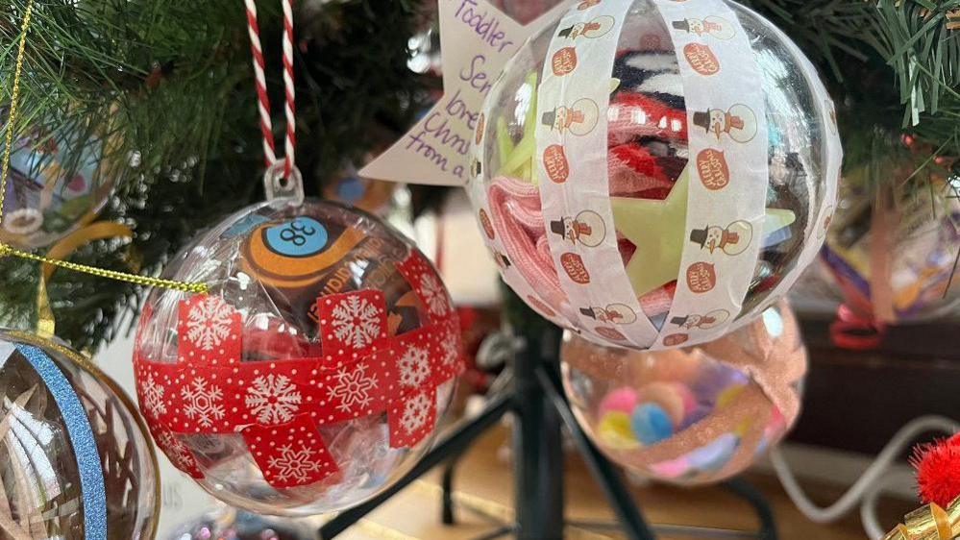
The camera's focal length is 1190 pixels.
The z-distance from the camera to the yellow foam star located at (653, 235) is 26.9 cm.
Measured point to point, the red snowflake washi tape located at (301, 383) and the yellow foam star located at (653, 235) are 9.2 cm apart.
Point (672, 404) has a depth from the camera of 37.0 cm.
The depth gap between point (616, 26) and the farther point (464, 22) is 4.9 cm.
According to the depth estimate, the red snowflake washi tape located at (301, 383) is 28.8 cm from the camera.
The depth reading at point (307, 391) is 28.8 cm.
